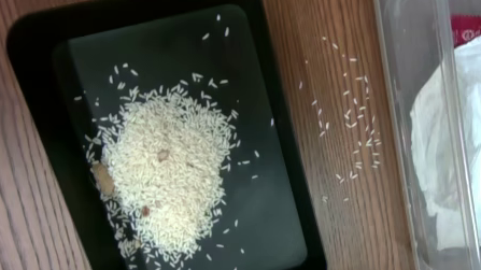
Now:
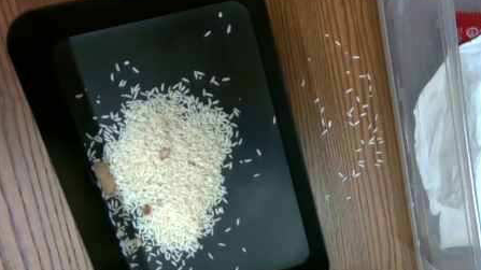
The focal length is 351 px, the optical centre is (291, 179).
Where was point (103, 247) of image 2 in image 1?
[101, 247]
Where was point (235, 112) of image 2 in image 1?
[233, 114]
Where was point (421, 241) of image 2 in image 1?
[418, 242]
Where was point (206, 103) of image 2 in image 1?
[204, 105]
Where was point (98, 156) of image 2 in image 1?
[97, 158]
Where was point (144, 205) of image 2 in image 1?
[143, 207]
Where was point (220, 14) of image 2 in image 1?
[218, 17]
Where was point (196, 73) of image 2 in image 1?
[194, 76]
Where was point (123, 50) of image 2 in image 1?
[121, 52]
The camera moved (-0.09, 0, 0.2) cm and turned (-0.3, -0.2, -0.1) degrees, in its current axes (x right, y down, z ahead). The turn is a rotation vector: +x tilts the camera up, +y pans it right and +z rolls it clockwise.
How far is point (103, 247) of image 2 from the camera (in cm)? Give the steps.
Same point in image 1: (101, 247)
Lens distortion: small
Corrected for the turn = (101, 247) rotated by (0.3, 0.2, 0.1) degrees = (103, 245)
Disparity in y = 245 - 247 = -2 px, too small to triangulate
Depth by eye ≈ 30.8 cm
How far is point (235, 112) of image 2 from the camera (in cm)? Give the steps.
Same point in image 1: (233, 114)
Lens distortion: small
Corrected for the turn = (233, 114) rotated by (0.3, 0.2, 0.1) degrees = (234, 112)
Disparity in x = 234 - 235 = -1 px, too small to triangulate
Depth by eye ≈ 31.1 cm
